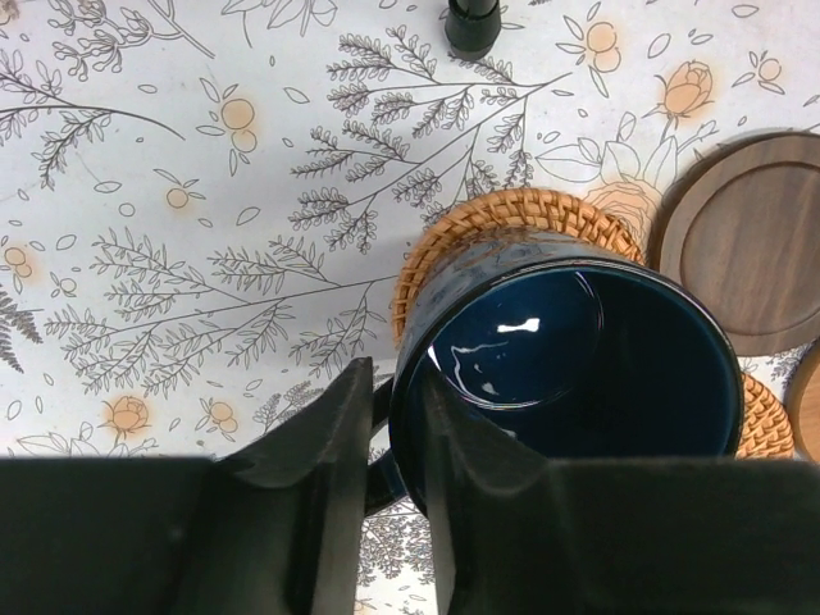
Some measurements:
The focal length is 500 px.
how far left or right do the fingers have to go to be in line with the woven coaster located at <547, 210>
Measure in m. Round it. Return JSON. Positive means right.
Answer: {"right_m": 0.06}
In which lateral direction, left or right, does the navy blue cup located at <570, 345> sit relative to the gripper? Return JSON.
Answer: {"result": "right"}
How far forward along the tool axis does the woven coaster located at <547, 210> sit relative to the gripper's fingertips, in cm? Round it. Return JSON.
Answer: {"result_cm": 7}
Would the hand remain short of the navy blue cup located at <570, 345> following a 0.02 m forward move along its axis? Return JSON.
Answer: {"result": true}
